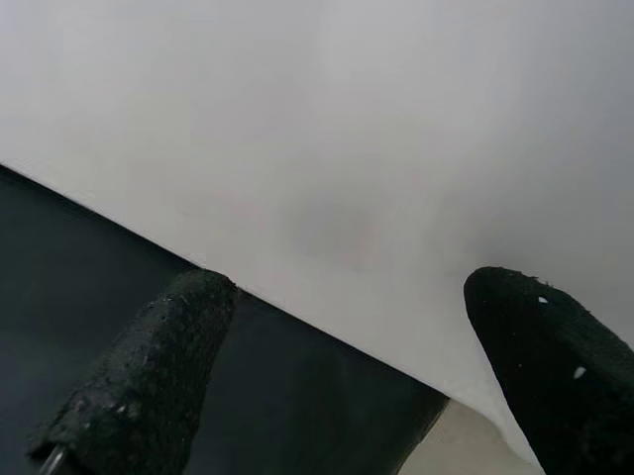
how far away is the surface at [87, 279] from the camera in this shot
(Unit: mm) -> About 217 millimeters
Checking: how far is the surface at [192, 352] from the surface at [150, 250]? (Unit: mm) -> About 179 millimeters
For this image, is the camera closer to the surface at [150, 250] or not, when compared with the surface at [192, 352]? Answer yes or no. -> No
